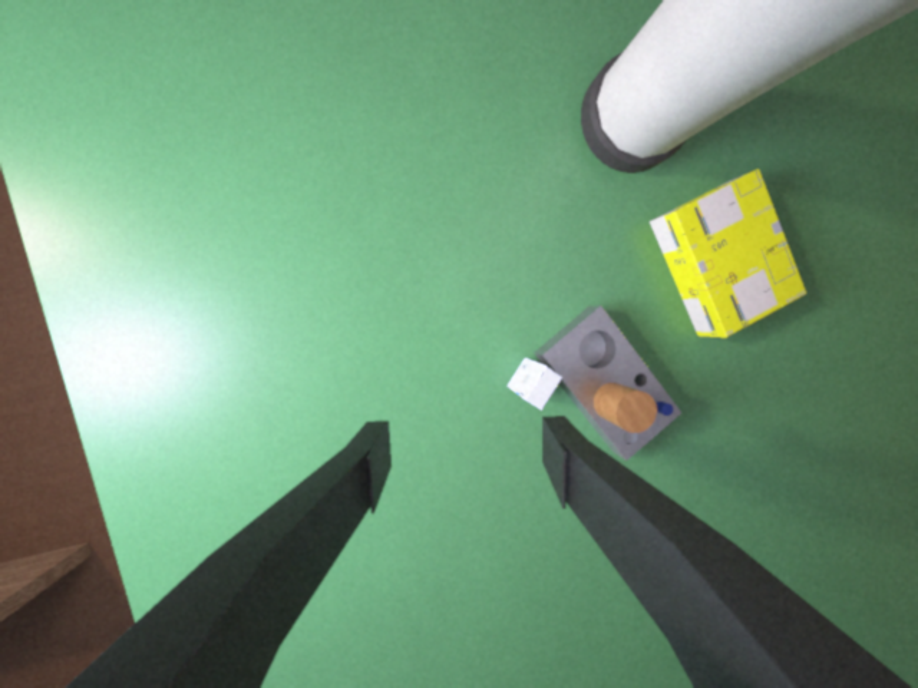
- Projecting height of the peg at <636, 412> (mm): 36 millimetres
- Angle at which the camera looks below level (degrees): 82°
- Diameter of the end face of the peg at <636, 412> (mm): 31 millimetres
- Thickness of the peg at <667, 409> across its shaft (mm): 10 millimetres
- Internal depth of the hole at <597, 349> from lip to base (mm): 17 millimetres
